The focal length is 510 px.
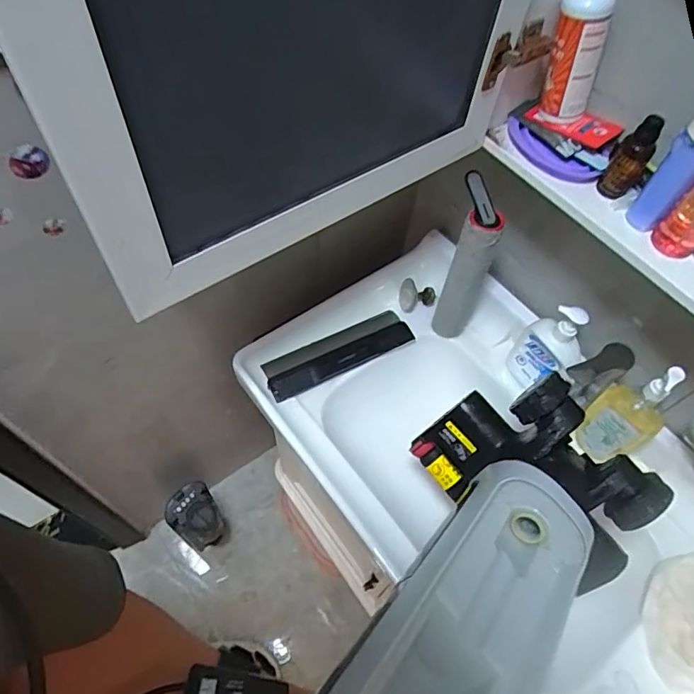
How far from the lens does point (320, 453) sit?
0.824m

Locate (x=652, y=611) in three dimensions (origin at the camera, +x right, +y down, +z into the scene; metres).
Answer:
(0.430, 0.372, 0.713)

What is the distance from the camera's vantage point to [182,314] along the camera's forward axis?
84.7cm

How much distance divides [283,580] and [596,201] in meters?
1.243

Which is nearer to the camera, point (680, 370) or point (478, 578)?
point (478, 578)

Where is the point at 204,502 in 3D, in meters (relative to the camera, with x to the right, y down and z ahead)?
(-0.332, 0.362, 1.180)

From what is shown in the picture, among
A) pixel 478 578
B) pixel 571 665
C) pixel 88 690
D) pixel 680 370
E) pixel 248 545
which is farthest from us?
pixel 248 545

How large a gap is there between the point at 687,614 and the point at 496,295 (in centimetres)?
54.1

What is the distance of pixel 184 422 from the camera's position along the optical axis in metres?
1.036

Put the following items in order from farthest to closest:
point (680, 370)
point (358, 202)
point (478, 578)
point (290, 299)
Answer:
point (290, 299) > point (680, 370) > point (358, 202) > point (478, 578)

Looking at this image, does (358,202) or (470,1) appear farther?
(358,202)

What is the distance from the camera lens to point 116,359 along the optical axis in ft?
2.793

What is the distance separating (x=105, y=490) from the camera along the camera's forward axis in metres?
1.138

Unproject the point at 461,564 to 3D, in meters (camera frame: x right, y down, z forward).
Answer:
(0.104, 0.199, 0.463)

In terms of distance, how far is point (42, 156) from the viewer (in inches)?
20.71

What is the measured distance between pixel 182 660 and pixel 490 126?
0.666 metres

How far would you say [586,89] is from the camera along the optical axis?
60.9cm

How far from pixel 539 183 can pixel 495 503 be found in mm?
395

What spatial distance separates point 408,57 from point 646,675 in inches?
30.79

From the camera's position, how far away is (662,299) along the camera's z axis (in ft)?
2.439

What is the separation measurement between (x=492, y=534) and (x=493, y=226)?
1.400 feet

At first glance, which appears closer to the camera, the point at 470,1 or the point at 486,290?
the point at 470,1

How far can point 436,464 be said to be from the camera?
0.720 metres
